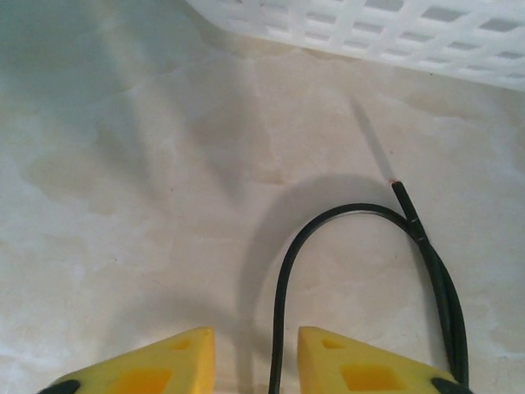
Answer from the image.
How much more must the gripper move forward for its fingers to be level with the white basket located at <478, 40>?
0.4 in
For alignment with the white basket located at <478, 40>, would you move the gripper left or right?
right
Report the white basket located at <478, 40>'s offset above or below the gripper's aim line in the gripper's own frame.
up 2.9 in
